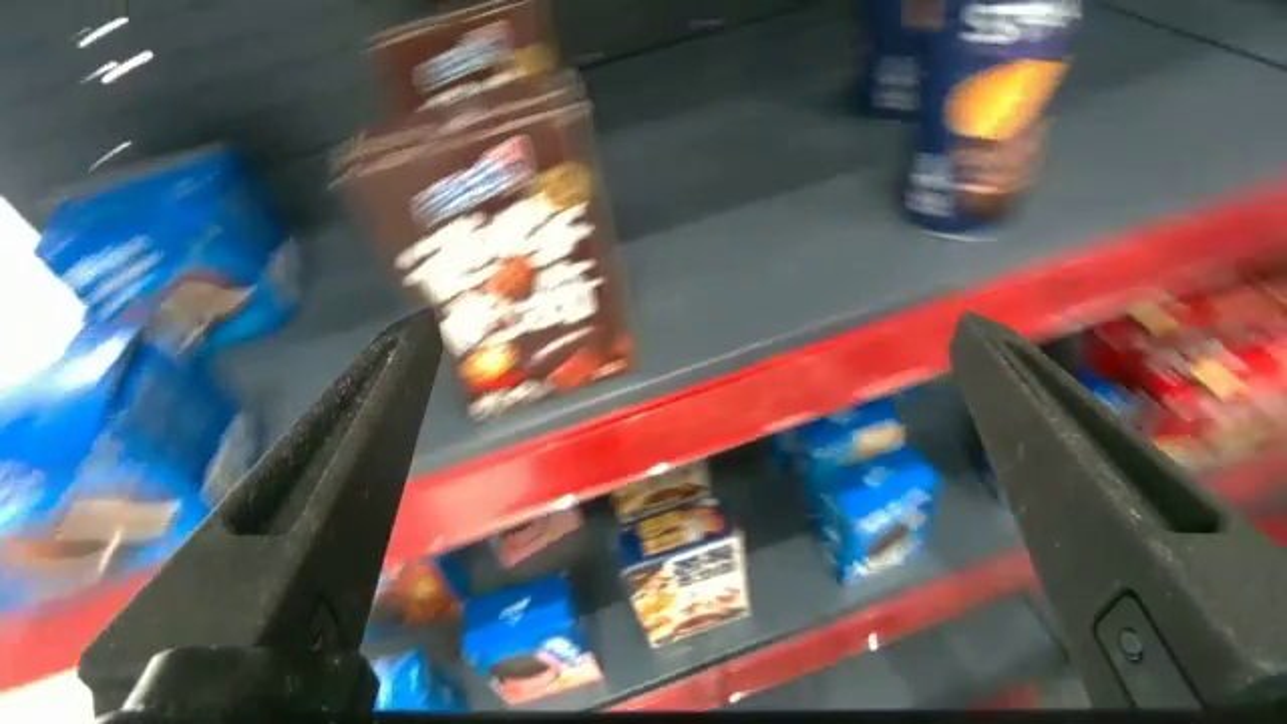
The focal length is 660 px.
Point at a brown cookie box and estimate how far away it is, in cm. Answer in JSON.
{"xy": [471, 184], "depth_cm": 25.7}
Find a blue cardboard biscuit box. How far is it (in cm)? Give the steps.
Location: (525, 646)
Edges: (467, 659), (577, 626)
Size in the image = √((577 - 467)² + (659 - 626)²) = 115 px
Physical size ≈ 9.5 cm
Distance = focal length · physical size / size in the image = 660 · 9.5 / 115 = 54.5 cm
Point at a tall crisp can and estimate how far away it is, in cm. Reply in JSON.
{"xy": [998, 53], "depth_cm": 30.4}
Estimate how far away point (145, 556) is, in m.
0.300
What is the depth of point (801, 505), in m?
0.710
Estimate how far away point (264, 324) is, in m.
0.418
